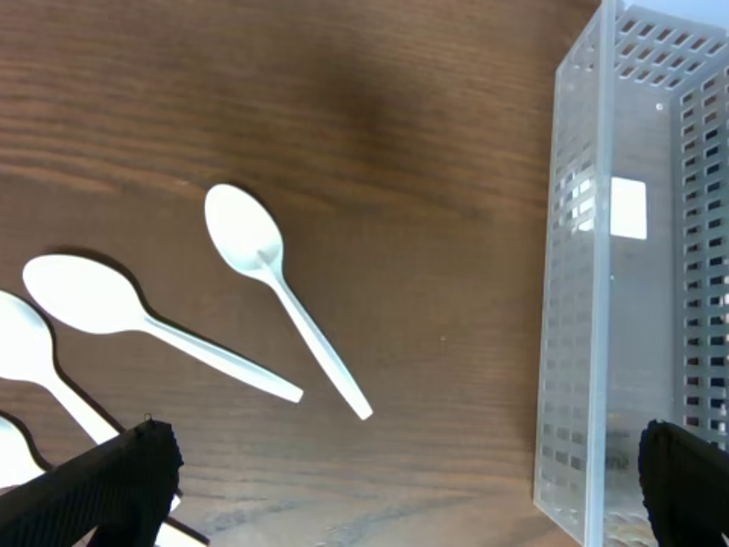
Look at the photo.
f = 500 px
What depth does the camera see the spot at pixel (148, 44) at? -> About 33.6 cm
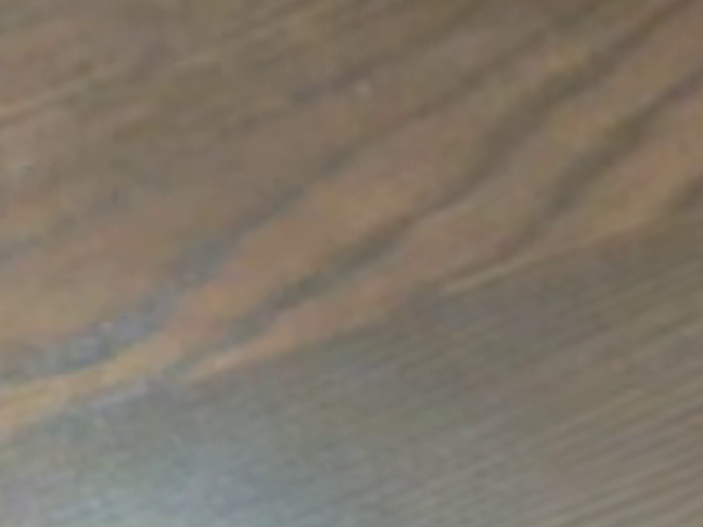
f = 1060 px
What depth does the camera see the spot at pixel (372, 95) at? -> About 29.6 cm
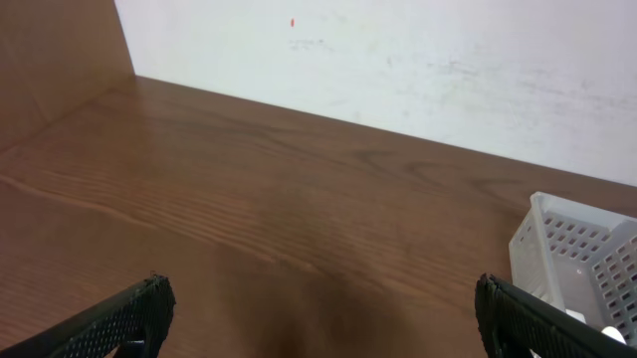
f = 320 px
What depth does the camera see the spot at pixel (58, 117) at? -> About 55.6 cm
